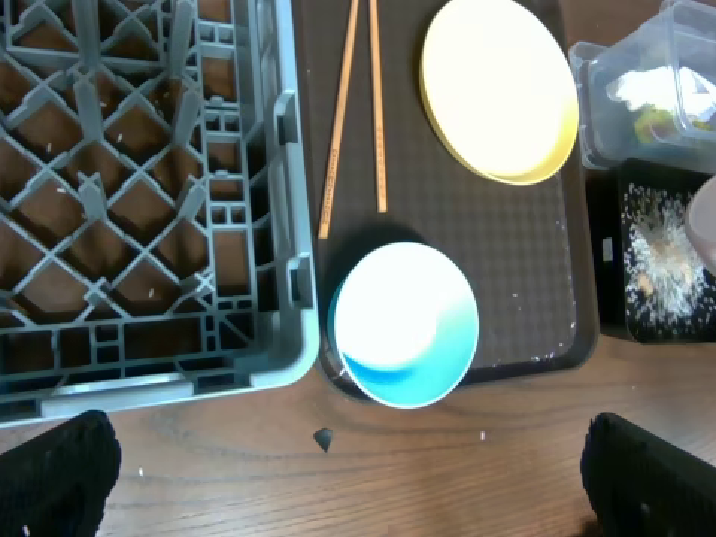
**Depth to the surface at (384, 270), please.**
37.8 cm.

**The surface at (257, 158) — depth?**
34.5 cm.

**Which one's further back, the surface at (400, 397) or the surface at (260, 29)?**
The surface at (400, 397).

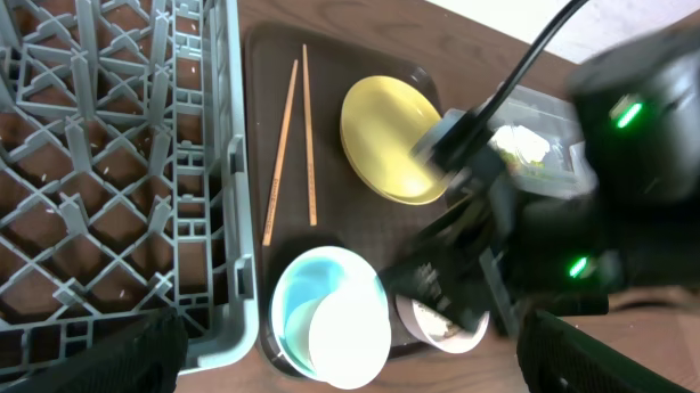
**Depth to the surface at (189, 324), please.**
30.9 cm.

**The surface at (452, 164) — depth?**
22.8 cm.

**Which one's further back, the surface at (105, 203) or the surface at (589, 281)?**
The surface at (105, 203).

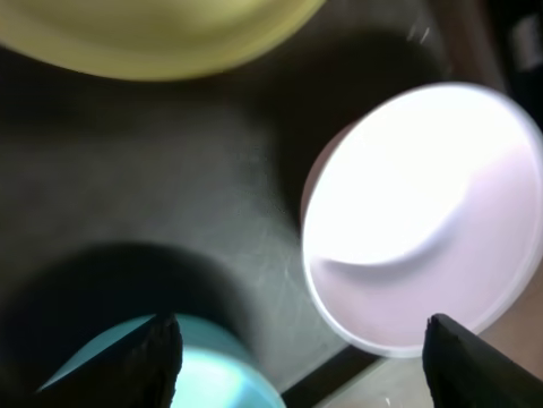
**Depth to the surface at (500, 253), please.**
18.8 cm.

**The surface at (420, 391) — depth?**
24.3 cm.

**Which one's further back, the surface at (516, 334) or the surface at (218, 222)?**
The surface at (516, 334).

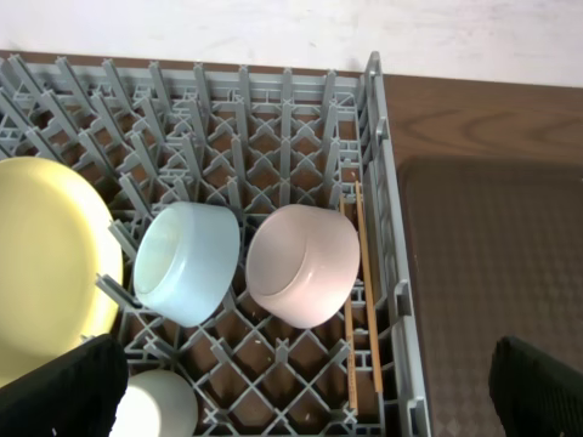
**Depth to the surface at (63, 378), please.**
7.4 cm.

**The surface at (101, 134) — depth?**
51.7 cm.

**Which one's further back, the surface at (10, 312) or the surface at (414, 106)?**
The surface at (414, 106).

